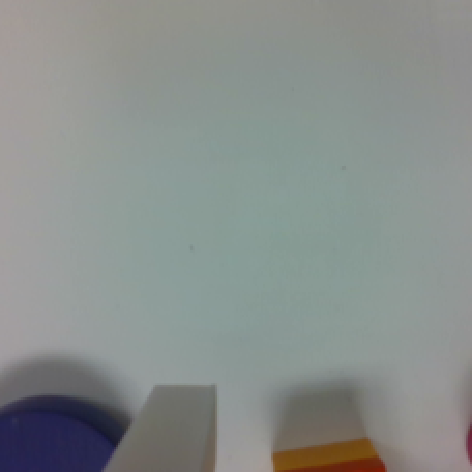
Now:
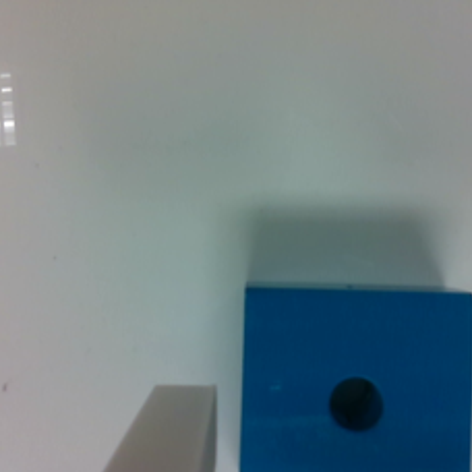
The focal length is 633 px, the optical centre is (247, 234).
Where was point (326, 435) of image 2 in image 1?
out of view
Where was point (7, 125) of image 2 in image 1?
out of view
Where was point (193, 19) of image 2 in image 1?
out of view
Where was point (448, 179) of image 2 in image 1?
out of view
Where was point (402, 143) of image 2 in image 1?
out of view
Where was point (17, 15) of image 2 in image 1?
out of view
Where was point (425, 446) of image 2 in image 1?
out of view
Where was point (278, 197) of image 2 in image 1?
out of view
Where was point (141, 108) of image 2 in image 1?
out of view
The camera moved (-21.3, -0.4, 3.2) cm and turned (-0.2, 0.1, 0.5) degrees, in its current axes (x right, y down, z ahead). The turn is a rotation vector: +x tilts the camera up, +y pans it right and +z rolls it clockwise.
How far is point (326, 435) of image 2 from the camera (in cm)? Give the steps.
In image 1: out of view, so can't triangulate
Estimated depth ~ 19.3 cm
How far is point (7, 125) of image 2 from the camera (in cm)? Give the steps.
In image 1: out of view, so can't triangulate
Estimated depth ~ 22.2 cm
